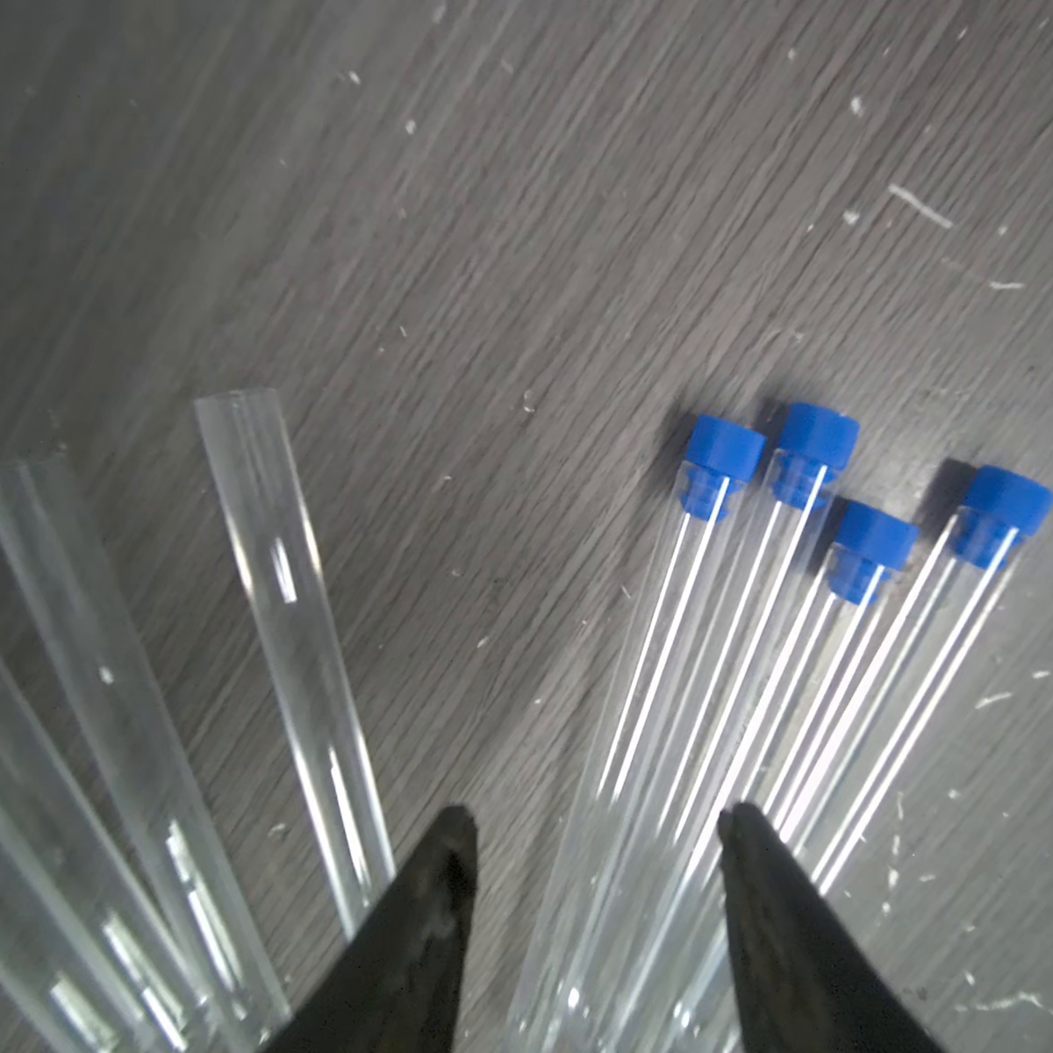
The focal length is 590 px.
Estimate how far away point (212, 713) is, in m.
0.142
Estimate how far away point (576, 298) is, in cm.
13.2
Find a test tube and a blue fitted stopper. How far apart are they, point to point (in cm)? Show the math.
Test tube: pixel (31, 495), depth ≈ 13.2 cm
Blue fitted stopper: pixel (873, 539), depth ≈ 13.2 cm
Offset in the image plane ≈ 19.0 cm
Depth offset = 13.2 - 13.2 = 0.0 cm
Total distance = √(offset in the image plane² + depth offset²) = √(19.0² + 0.0²) = 19.0 cm
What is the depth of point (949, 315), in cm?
13.6
